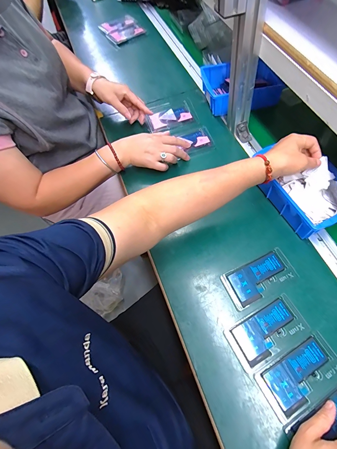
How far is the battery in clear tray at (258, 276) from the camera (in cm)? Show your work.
Endpoints: (229, 294), (286, 259)
Physical span ~ 12.3 cm
Span in pixels = sqrt((286 - 229)**2 + (294 - 259)**2) = 67 px
Focal length ~ 240 px
Distance = focal length * physical span / span in pixels = 240 * 12.3 / 67 = 44.1 cm
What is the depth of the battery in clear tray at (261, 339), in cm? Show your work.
Endpoints: (234, 352), (296, 310)
Physical span ~ 12.3 cm
Span in pixels = sqrt((296 - 234)**2 + (352 - 310)**2) = 75 px
Distance = focal length * physical span / span in pixels = 240 * 12.3 / 75 = 39.4 cm
